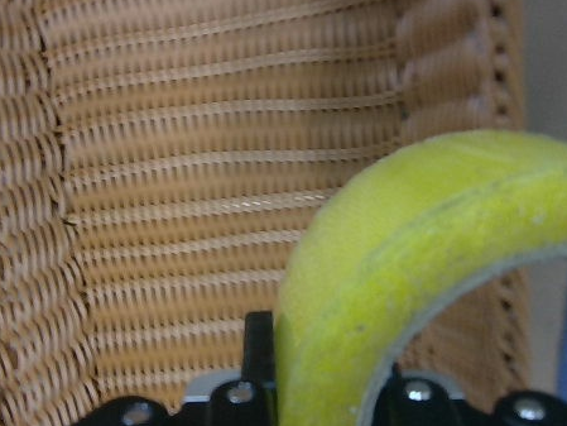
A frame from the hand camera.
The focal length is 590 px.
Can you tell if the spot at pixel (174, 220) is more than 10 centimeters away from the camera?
yes
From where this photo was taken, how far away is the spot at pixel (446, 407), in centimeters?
11
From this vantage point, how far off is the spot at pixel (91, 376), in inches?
12
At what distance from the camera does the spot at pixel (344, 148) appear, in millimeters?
281
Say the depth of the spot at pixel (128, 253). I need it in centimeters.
30
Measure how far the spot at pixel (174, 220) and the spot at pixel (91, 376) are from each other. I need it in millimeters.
97
